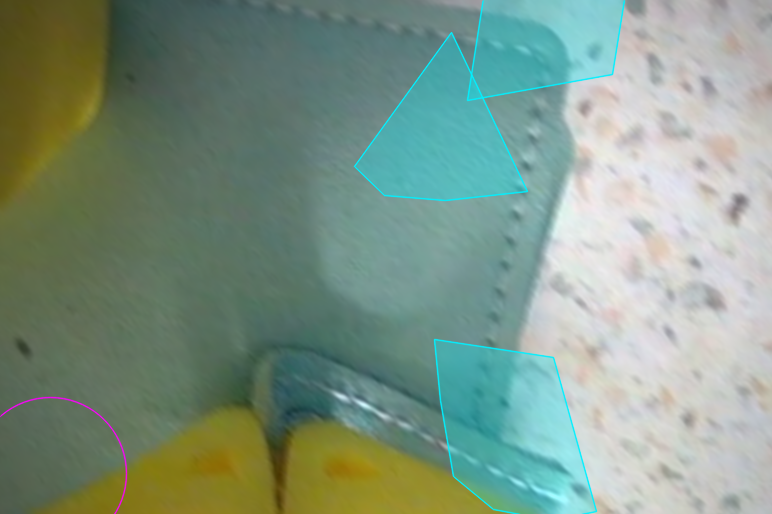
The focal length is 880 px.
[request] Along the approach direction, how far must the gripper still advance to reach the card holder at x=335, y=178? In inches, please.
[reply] 0.9
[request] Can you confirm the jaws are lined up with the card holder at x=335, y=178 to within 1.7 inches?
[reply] yes
